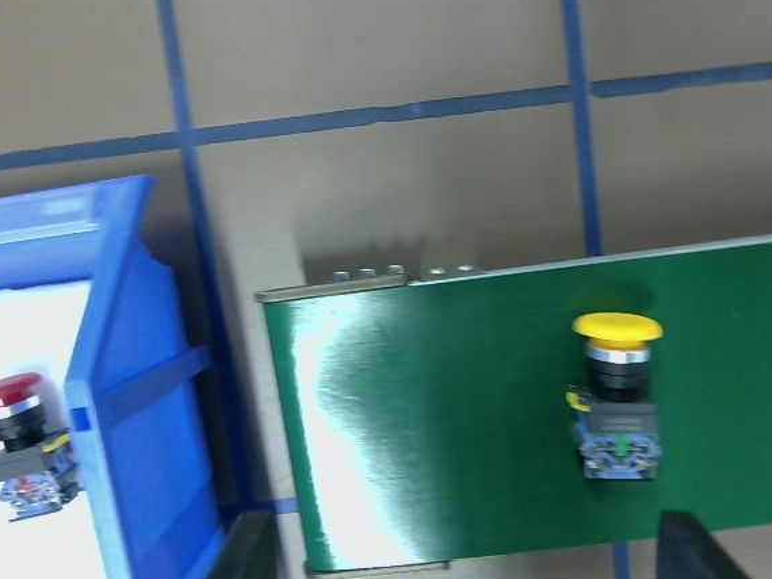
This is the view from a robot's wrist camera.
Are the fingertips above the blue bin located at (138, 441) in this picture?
No.
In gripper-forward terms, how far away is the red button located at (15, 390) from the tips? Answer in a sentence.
Ignoring sideways offset, the red button located at (15, 390) is ahead of the fingertips along the approach axis by 184 mm.
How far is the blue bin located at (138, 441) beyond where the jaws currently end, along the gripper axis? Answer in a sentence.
The along-axis distance from the fingertips to the blue bin located at (138, 441) works out to 134 mm.
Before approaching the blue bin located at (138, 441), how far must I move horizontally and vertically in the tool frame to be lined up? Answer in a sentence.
The gripper should go 148 mm to the left and 26 mm down.
